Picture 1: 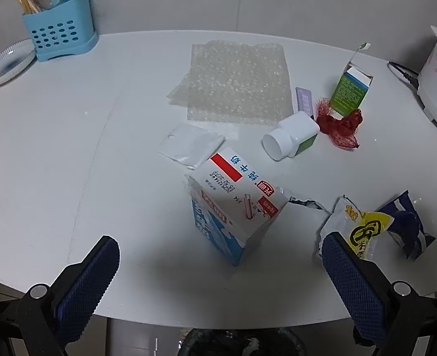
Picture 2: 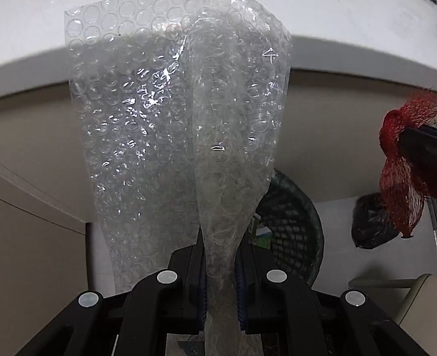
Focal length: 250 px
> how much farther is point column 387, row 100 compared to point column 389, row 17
9.2 centimeters
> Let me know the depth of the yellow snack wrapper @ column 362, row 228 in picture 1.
25.7 centimeters
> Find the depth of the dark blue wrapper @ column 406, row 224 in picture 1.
24.8 centimeters
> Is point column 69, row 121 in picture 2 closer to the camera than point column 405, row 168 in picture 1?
yep
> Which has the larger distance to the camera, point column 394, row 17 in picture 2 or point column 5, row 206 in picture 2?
point column 5, row 206 in picture 2
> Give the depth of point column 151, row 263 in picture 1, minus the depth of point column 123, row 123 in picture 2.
10.6 centimeters
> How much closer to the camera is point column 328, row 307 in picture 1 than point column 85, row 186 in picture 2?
25.8 centimeters
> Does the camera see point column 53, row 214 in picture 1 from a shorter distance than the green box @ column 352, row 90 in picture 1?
yep
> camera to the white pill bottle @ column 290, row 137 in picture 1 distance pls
30.0 centimeters
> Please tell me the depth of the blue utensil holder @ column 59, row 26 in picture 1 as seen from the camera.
38.4 centimeters
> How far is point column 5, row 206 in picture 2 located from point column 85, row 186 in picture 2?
18.8 centimeters
